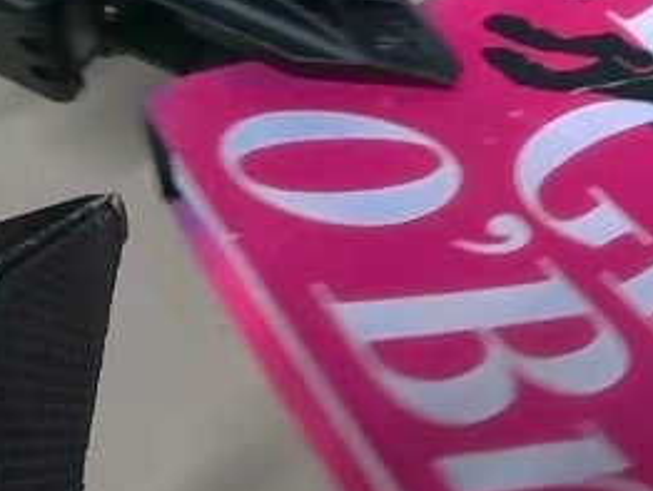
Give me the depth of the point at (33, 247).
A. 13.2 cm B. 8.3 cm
B
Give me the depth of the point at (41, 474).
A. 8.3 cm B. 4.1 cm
A
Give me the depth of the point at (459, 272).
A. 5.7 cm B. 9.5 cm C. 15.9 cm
C
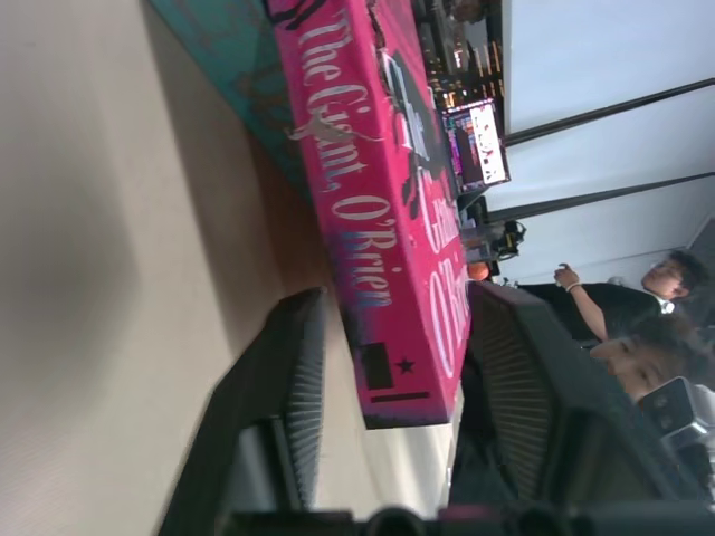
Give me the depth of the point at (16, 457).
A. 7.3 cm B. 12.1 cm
A
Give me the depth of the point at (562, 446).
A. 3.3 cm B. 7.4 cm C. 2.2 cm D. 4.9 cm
B
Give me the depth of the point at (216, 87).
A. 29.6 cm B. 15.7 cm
B
